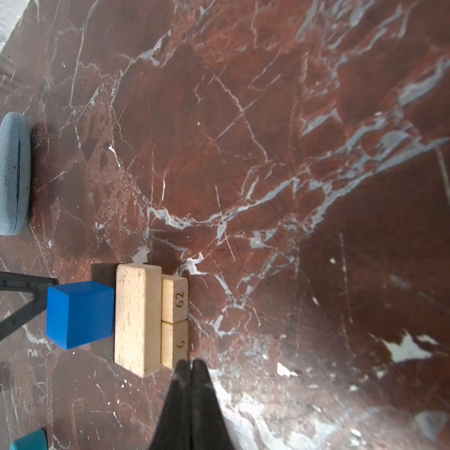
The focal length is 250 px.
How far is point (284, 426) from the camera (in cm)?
12.1
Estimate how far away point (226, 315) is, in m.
0.145
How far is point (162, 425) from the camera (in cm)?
6.4
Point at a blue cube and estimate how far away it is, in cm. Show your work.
Pixel: (80, 303)
Endpoints: (47, 315), (113, 315)
Size in pixels = 113 - 47 = 66 px
Physical size ≈ 4.0 cm
Distance = focal length · physical size / size in pixels = 250 · 4.0 / 66 = 15.2 cm
